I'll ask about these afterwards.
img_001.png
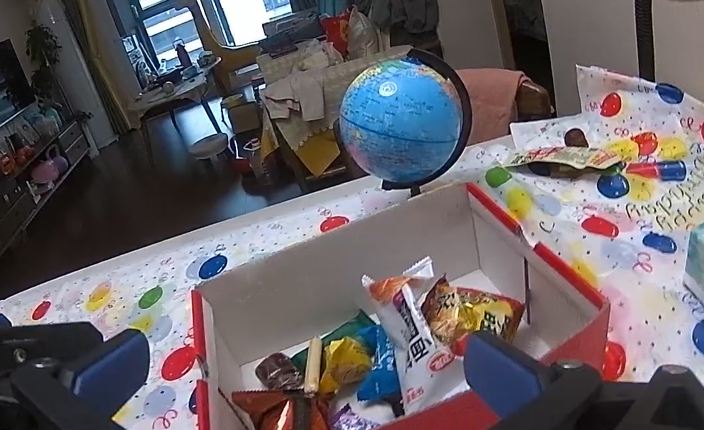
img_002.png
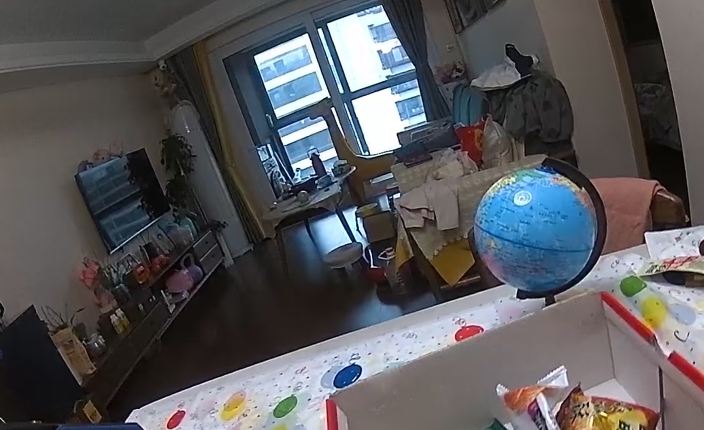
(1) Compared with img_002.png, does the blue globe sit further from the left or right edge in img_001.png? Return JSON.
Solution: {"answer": "right"}
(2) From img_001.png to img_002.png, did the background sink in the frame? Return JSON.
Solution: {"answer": "yes"}
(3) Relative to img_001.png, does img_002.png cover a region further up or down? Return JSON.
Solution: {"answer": "up"}
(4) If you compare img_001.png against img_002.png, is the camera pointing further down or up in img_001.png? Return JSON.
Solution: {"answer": "down"}
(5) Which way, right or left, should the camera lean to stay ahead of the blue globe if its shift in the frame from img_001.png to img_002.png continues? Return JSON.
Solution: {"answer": "right"}
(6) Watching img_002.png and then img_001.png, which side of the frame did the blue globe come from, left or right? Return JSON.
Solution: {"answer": "right"}
